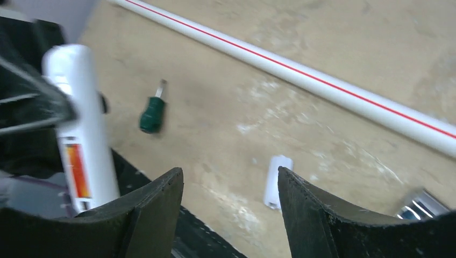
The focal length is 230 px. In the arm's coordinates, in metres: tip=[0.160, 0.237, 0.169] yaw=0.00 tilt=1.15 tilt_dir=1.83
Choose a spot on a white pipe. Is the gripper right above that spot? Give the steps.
White pipe: pixel (423, 128)
Where the gripper would land: (293, 184)
Offset right in the image ~ 0.128 m
Offset up in the image ~ 0.044 m
Image right, in the arm's axes = (cos(yaw), sin(yaw)) = (cos(0.00), sin(0.00)) = (1.000, 0.000)
Image up, in the arm's axes = (-sin(yaw), cos(yaw)) = (0.000, 1.000)
Move = offset right * image right + offset up * image up = 0.128 * (1.000, 0.000) + 0.044 * (0.000, 1.000) = (0.128, 0.044) m
Goal = tip + move = (0.160, 0.237) + (0.128, 0.044) = (0.288, 0.281) m
Distance to move = sqrt(0.128**2 + 0.044**2) = 0.135 m
Lined up (within 0.02 m)? 0.135 >= 0.02, so no
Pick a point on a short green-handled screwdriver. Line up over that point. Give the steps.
Short green-handled screwdriver: pixel (151, 120)
Where the gripper would land: (293, 184)
Offset right in the image ~ -0.209 m
Offset up in the image ~ 0.103 m
Image right, in the arm's axes = (cos(yaw), sin(yaw)) = (cos(0.00), sin(0.00)) = (1.000, 0.000)
Image up, in the arm's axes = (-sin(yaw), cos(yaw)) = (0.000, 1.000)
Move = offset right * image right + offset up * image up = -0.209 * (1.000, 0.000) + 0.103 * (0.000, 1.000) = (-0.209, 0.103) m
Goal = tip + move = (0.160, 0.237) + (-0.209, 0.103) = (-0.049, 0.340) m
Distance to move = sqrt((-0.209)**2 + 0.103**2) = 0.233 m
Lined up before the move (within 0.02 m)? 0.233 >= 0.02, so no
